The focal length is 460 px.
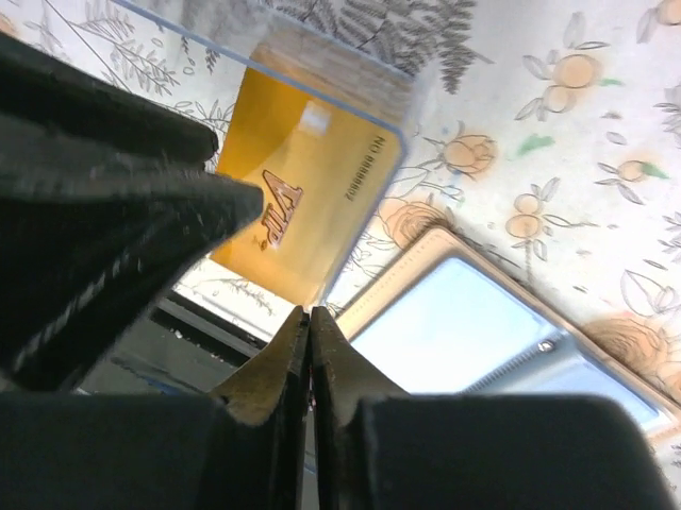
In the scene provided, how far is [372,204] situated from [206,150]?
0.057 meters

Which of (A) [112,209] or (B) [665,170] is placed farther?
(B) [665,170]

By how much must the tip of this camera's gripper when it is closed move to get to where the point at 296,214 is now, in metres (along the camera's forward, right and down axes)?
(0.016, -0.006, -0.035)

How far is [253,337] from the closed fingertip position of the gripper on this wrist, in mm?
134

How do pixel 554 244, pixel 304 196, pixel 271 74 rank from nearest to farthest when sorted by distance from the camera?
1. pixel 271 74
2. pixel 304 196
3. pixel 554 244

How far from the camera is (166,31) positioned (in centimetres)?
18.6

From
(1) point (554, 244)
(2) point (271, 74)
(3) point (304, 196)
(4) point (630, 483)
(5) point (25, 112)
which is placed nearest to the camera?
(4) point (630, 483)

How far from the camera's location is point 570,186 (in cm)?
18.1

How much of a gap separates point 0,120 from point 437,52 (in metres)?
0.141

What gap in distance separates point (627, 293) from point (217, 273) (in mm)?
196

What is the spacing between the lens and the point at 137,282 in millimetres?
115

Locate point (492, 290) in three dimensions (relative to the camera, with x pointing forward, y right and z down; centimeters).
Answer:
(20.7, 6.7, 1.6)

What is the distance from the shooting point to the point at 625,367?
0.219 meters

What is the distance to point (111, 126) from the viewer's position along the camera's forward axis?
0.371 ft

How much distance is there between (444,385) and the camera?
0.248 meters

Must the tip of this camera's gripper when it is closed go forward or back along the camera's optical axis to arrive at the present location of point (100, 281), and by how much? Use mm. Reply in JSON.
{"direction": "back", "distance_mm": 43}

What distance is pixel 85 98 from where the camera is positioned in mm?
104

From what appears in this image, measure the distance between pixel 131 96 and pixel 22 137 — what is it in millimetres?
51

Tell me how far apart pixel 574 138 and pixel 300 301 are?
0.119 metres

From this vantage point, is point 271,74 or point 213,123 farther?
point 213,123

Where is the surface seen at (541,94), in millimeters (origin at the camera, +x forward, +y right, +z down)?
(167, 71, -57)

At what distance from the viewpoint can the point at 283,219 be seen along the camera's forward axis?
168mm

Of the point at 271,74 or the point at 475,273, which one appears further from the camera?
the point at 475,273

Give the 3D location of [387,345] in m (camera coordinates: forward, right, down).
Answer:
(0.244, 0.024, 0.048)

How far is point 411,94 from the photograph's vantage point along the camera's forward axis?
17.6 cm

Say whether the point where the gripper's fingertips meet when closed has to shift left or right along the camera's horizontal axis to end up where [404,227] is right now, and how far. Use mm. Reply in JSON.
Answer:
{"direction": "right", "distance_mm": 38}
